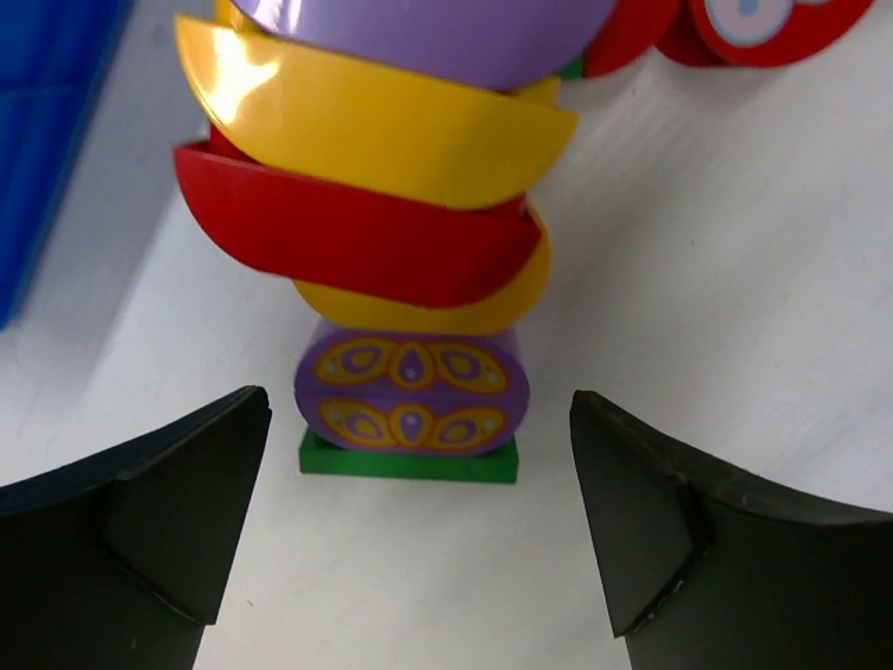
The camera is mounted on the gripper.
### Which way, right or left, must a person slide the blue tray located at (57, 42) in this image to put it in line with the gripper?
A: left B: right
B

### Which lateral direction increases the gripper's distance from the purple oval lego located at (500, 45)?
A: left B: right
A

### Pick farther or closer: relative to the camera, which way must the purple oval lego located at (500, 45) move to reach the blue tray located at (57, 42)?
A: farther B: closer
A

